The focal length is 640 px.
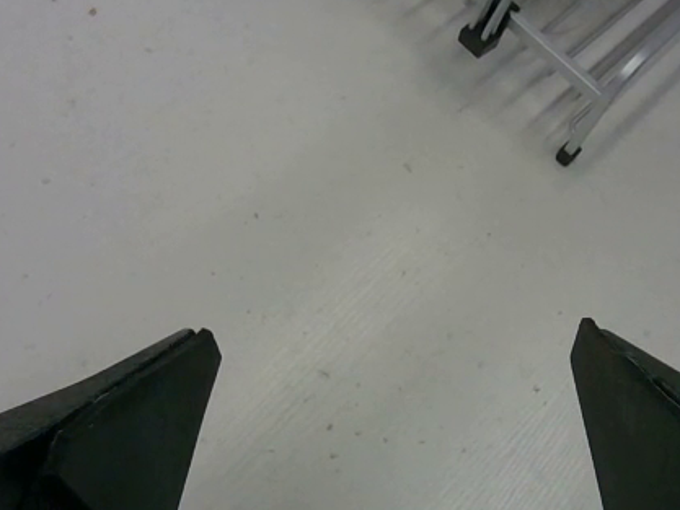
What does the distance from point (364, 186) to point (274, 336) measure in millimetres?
111

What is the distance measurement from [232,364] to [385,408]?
3.52 inches

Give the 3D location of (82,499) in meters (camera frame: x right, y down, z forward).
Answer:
(-0.038, 0.036, 0.098)

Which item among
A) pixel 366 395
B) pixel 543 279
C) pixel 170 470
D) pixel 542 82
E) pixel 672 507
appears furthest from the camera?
pixel 542 82

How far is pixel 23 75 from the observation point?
0.422 metres

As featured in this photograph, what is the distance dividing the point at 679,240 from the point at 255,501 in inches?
12.45

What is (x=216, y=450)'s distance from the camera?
13.69 inches

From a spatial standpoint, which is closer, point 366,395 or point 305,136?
point 366,395

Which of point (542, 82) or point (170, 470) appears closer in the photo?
point (170, 470)

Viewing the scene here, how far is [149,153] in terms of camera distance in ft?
1.336

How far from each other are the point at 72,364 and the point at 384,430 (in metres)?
0.172

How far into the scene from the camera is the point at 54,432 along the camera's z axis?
9.6 cm

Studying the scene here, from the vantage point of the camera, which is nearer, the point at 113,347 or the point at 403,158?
the point at 113,347

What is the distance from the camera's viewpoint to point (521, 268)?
0.394 metres

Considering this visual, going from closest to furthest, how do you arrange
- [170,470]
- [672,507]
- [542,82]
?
[672,507], [170,470], [542,82]

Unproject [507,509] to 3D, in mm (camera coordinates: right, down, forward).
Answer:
(94, 142, 343)

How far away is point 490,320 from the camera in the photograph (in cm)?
38.1

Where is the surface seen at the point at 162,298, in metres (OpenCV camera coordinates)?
(-0.100, 0.025, 0.376)

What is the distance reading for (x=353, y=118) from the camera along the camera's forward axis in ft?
1.393

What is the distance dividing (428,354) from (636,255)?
0.160m

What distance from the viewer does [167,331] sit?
0.369 metres

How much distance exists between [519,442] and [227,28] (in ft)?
1.079

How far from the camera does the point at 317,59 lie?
0.439 m
